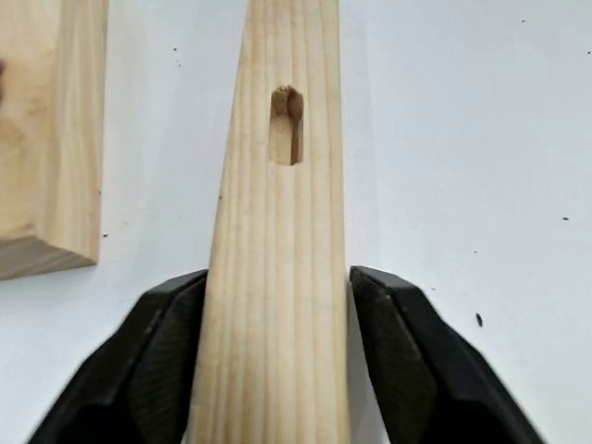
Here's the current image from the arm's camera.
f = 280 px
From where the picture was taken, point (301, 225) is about 8.5 cm away.
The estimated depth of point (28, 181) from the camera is 8.1 cm.
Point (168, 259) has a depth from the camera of 10.7 cm.
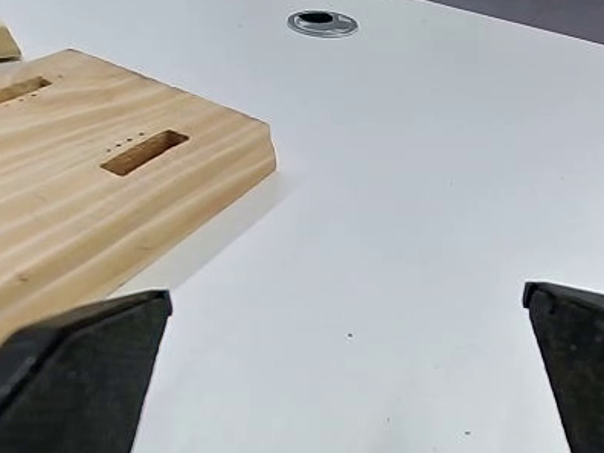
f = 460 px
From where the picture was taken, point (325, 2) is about 41.1 cm away.
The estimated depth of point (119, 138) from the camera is 20.9 cm.
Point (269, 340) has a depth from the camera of 16.3 cm.
